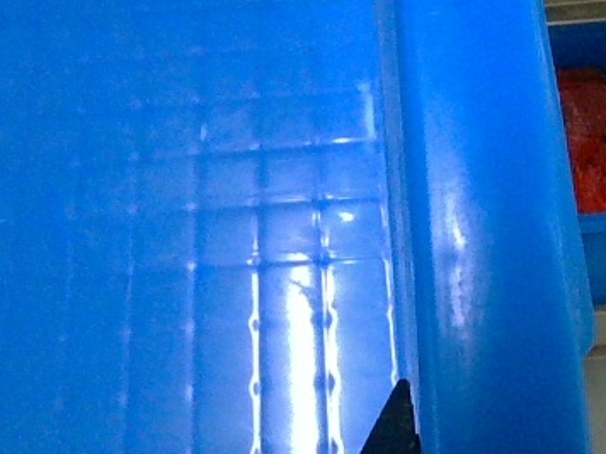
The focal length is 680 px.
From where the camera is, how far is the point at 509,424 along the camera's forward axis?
0.065 m

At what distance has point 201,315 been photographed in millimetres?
234

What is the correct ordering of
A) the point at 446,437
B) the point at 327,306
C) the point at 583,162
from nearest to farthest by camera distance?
the point at 446,437 → the point at 327,306 → the point at 583,162

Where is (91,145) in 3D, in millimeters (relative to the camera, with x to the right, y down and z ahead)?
(-74, -29, 260)

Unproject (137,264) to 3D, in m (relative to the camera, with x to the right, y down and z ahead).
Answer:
(-0.055, 0.013, 0.244)

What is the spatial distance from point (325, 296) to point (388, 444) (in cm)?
15.6

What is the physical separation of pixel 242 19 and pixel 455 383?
0.222 metres

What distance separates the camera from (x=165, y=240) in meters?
0.245

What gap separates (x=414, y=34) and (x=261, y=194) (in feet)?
0.561

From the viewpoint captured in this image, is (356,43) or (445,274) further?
(356,43)

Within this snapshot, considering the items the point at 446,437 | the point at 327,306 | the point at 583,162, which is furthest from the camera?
the point at 583,162

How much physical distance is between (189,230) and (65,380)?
0.062 m

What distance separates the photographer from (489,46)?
7.5 cm

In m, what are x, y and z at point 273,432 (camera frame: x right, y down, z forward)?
(-0.009, 0.064, 0.216)

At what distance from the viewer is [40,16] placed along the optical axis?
0.278 m

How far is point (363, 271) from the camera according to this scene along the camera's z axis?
22.9 cm

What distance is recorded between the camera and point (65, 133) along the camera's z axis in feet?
0.864

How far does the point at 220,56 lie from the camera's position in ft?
0.857

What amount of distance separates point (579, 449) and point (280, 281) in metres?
0.175

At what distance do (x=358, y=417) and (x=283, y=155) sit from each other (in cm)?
9.5

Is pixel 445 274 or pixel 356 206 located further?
pixel 356 206

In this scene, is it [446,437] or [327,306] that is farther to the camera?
[327,306]

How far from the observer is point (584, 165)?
0.964 meters
